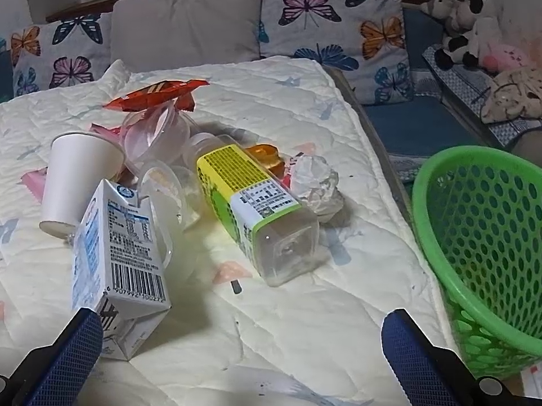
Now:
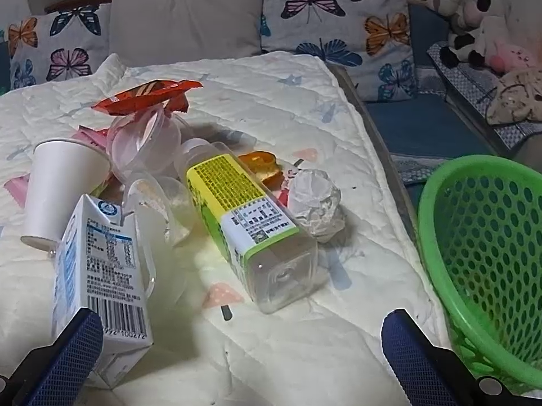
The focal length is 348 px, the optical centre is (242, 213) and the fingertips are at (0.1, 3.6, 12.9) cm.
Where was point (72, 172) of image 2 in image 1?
[89, 162]
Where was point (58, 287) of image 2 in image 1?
[78, 264]
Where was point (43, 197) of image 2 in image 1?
[61, 186]
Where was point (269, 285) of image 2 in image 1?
[275, 259]
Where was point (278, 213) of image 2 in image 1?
[282, 192]
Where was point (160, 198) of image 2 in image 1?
[172, 185]
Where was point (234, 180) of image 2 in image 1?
[240, 166]
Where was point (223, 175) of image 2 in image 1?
[229, 162]
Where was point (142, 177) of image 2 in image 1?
[155, 166]
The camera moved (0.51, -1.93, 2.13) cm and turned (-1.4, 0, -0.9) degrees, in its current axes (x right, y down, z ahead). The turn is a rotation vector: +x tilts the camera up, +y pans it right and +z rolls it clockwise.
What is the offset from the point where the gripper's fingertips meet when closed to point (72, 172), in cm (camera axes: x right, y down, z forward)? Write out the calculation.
Match in image 1: (89, 162)
Lens distortion: large, but it has little effect on this depth
Without the rotation = (89, 162) rotated by (1.4, 0, 0.9) degrees = (89, 151)
Parallax in y = 151 - 172 = -21 px
Pixels from centre = 151 - 213 = -62 px
Depth = (focal length × move down - pixels from centre × move ahead) / parallax = (348 × (-1.93) - (-62) × 2.13) / (-21) = (-671.64 - (-132.06)) / (-21) = -539.58 / (-21) = 25.7 cm
Right of the camera ≈ -13.8 cm
Down from the camera ≈ -3.4 cm
From the fingertips = (right, down, depth) - fingertips = (-13.8, -3.4, 25.7) - (0.1, 3.6, 12.9) = (-13.9, -7.0, 12.8) cm
Between the fingers? no
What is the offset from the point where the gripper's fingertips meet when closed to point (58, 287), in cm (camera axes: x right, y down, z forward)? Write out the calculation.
Match in image 1: (78, 264)
Lens distortion: too large to triangulate
Estimated depth ≈ 19.5 cm
Right of the camera ≈ -11.7 cm
Down from the camera ≈ 4.7 cm
From the fingertips = (right, down, depth) - fingertips = (-11.7, 4.7, 19.5) - (0.1, 3.6, 12.9) = (-11.8, 1.1, 6.6) cm
Between the fingers? no
